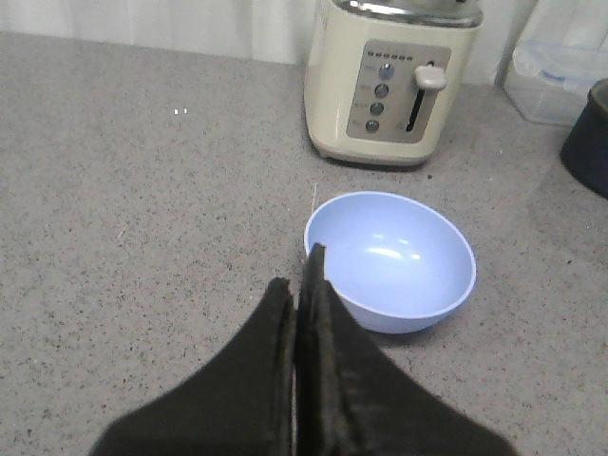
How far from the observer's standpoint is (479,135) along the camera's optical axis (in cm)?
62.6

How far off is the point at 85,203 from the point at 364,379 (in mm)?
424

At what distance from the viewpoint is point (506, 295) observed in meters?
0.413

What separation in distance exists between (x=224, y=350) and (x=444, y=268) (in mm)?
332

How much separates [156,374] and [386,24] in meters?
0.342

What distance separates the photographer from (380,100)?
0.468 metres

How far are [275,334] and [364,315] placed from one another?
0.247 metres

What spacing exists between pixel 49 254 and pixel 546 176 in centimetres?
54.0

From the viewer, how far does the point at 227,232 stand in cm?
43.2

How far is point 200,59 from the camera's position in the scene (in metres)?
0.702

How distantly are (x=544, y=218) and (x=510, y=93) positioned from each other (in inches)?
11.28

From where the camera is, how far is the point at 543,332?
1.272 feet

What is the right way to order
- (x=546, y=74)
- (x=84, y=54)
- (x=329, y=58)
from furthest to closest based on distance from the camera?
1. (x=84, y=54)
2. (x=546, y=74)
3. (x=329, y=58)

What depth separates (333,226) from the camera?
0.403 m

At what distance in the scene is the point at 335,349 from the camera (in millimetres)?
84

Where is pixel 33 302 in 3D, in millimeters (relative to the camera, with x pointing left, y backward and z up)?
(203, -352, -72)

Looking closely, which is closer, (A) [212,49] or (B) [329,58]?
(B) [329,58]

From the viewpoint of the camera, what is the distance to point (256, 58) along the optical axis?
0.726 m

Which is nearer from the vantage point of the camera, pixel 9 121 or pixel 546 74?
pixel 9 121

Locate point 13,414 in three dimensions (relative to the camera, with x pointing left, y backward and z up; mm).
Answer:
(181, -291, -129)

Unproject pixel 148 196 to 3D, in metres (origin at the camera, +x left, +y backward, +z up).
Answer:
(0.152, -0.456, 0.010)

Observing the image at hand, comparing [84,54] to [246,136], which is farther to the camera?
[84,54]

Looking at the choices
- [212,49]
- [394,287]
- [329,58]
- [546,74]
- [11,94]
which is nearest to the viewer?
[394,287]
